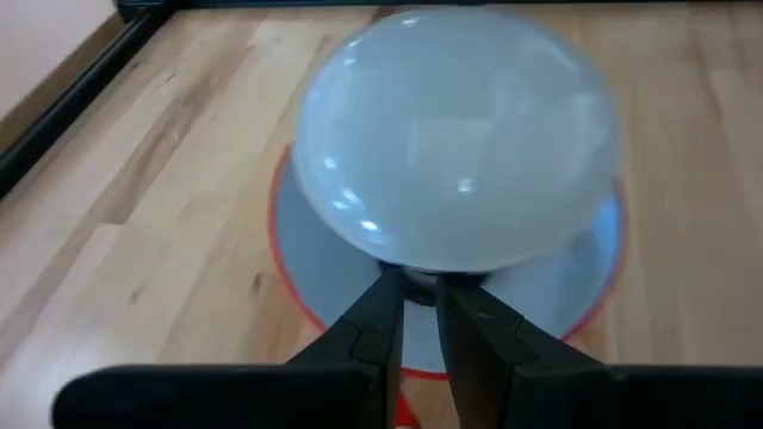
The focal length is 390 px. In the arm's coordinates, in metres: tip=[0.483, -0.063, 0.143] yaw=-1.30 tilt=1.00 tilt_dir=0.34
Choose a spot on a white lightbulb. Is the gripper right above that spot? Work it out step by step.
White lightbulb: at (459, 143)
Going straight down, the gripper lands at: (420, 285)
Offset right in the image ≈ 0.012 m
Offset up in the image ≈ 0.022 m
Image right, in the arm's axes = (cos(yaw), sin(yaw)) = (cos(-1.30), sin(-1.30)) = (0.267, -0.964)
Image up, in the arm's axes = (-sin(yaw), cos(yaw)) = (0.964, 0.267)
Move = offset right · image right + offset up · image up = 0.012 · (0.267, -0.964) + 0.022 · (0.964, 0.267) = (0.024, -0.006) m
Goal = tip + move = (0.483, -0.063) + (0.024, -0.006) = (0.507, -0.069) m
Distance to move = √(0.024² + (-0.006)²) = 0.025 m
Lined up (within 0.02 m)? 0.025 ≥ 0.02, so no
